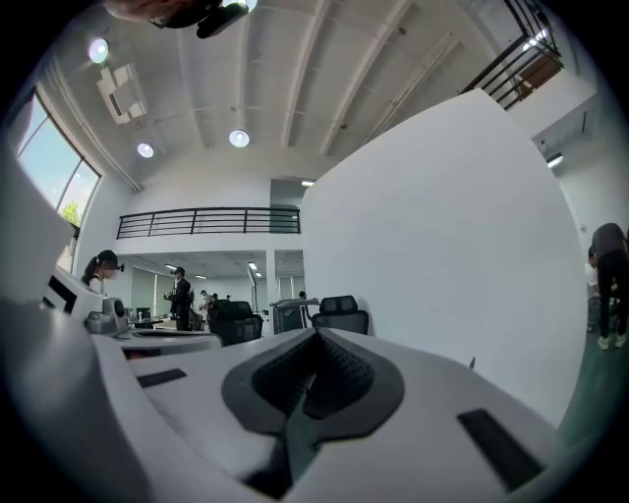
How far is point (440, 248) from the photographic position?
0.67 meters

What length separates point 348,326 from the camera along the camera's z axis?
1209 millimetres

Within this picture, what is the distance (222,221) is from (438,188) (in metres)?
4.46

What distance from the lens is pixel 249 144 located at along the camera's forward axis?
14.334 ft

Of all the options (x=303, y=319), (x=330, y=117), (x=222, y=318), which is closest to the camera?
(x=222, y=318)

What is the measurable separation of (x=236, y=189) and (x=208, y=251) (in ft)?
6.91

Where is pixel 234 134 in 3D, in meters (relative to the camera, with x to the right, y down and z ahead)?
(-2.076, -2.993, 2.810)

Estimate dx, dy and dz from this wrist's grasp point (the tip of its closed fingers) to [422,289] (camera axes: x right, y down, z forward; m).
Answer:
(0.658, 0.171, 0.685)

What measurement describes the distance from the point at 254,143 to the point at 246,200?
2433mm

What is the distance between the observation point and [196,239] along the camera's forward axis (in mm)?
3174

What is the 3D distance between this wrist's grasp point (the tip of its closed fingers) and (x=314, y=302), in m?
2.13

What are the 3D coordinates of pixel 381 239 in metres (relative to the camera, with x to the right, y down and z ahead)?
(0.524, -0.114, 1.139)

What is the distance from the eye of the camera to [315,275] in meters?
2.82

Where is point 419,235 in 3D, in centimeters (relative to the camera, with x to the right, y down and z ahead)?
(63.3, -11.2, 80.8)

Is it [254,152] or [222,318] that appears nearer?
[222,318]

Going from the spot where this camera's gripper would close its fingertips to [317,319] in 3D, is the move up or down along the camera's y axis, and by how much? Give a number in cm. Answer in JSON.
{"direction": "down", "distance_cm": 55.8}

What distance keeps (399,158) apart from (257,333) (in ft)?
6.25

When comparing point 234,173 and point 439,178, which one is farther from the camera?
point 234,173

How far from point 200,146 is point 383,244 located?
650.2 cm

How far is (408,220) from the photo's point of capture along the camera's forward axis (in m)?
0.88

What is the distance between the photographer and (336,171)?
1.87m

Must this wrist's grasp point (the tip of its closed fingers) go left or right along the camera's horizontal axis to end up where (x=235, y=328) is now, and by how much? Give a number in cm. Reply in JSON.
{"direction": "left", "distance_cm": 75.1}

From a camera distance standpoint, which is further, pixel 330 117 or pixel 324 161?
pixel 324 161

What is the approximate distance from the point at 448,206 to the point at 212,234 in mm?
4329

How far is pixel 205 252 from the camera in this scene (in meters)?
3.32

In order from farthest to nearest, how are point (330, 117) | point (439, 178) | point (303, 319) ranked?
point (330, 117), point (303, 319), point (439, 178)

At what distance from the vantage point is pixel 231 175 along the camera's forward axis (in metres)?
4.06
